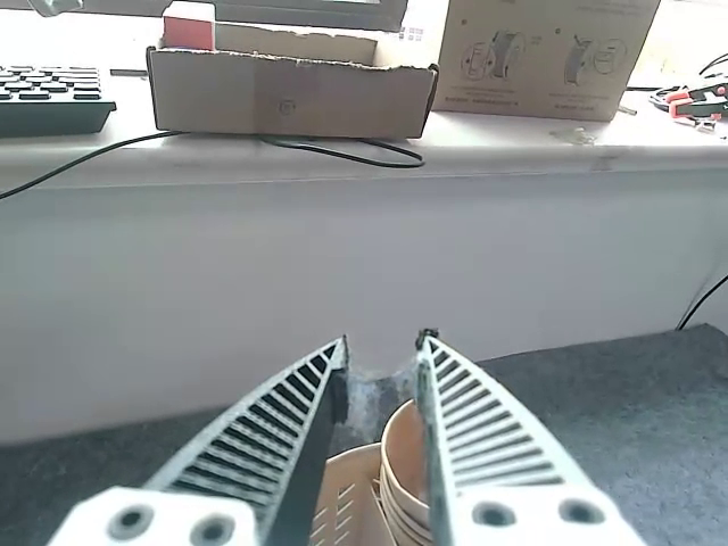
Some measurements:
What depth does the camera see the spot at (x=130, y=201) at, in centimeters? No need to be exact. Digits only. 37
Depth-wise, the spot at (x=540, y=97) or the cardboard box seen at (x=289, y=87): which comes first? cardboard box seen at (x=289, y=87)
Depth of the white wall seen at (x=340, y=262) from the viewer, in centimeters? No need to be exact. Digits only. 45
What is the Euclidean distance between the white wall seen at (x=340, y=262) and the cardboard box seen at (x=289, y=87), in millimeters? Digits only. 167
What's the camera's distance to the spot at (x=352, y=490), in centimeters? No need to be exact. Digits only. 29
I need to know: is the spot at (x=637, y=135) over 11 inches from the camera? yes
